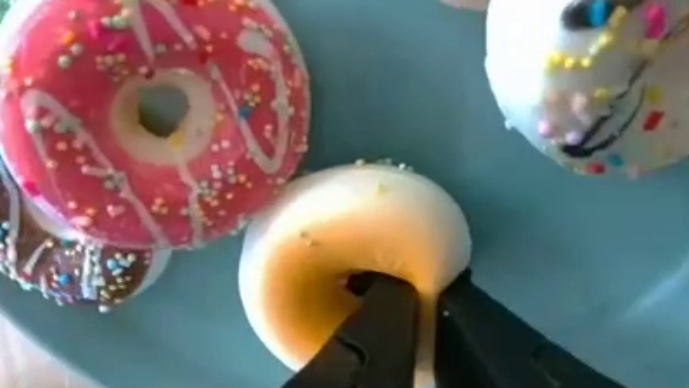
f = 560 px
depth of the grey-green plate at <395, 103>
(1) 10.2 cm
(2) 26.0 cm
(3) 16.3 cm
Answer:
1
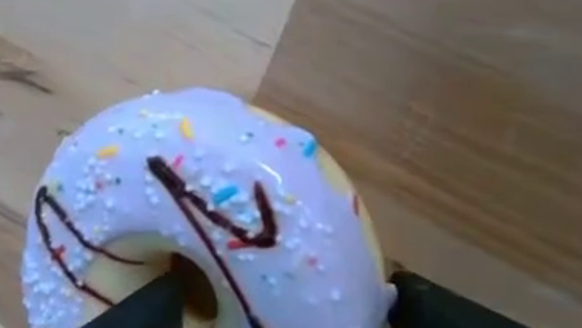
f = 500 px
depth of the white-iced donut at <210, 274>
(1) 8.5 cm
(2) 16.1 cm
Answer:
1
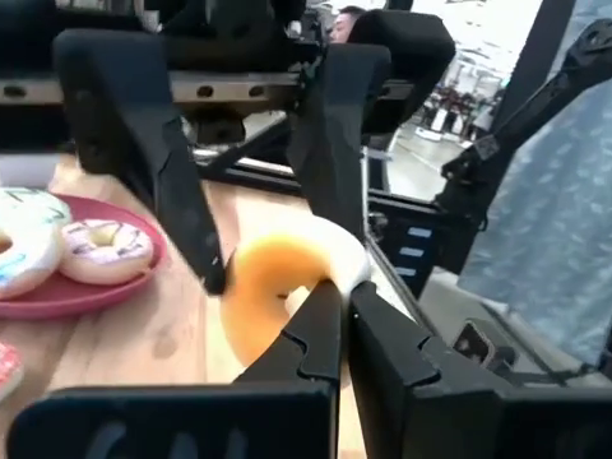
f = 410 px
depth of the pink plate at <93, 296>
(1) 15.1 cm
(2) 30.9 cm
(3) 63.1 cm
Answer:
2
